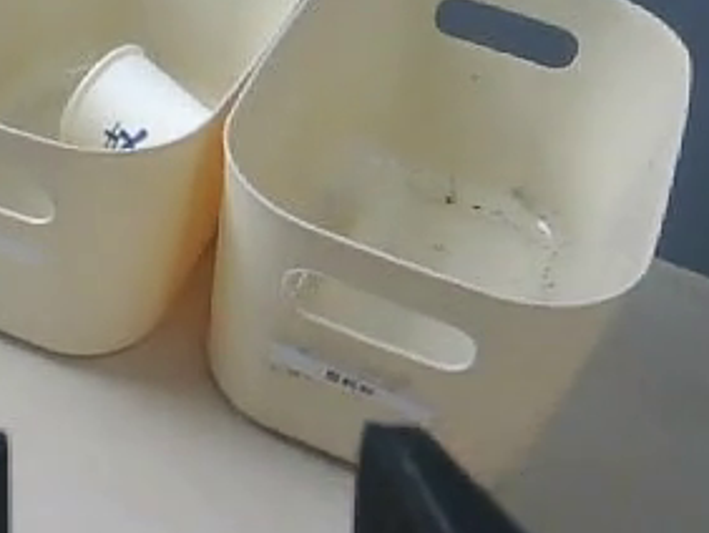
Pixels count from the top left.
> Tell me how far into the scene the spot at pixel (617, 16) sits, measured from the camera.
25.2 inches
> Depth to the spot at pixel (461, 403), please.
20.3 inches
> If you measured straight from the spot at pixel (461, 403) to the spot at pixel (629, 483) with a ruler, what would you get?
5.0 inches
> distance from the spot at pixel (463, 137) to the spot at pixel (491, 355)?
9.6 inches
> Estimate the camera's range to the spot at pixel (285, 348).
20.8 inches
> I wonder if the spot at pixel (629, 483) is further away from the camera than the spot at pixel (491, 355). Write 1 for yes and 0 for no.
1
